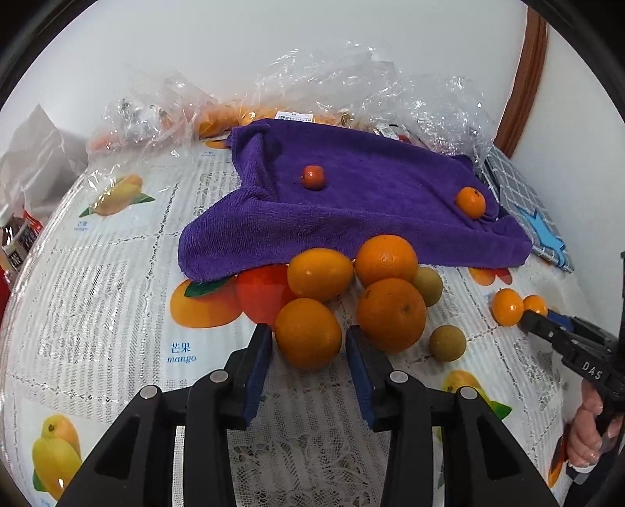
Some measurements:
How wide should I open the fingers to get around the small red fruit at x=313, y=178? Roughly is fine. 2 centimeters.
What is the direct line distance between the purple towel at x=385, y=185 and the small red fruit at x=313, y=178? Roughly is fine. 10 centimeters.
What is the distance between the camera and the small red fruit at x=313, y=178? Roughly is fine. 21 centimeters.
What's the range from the camera to the purple towel? Roughly is fine. 26 centimeters.
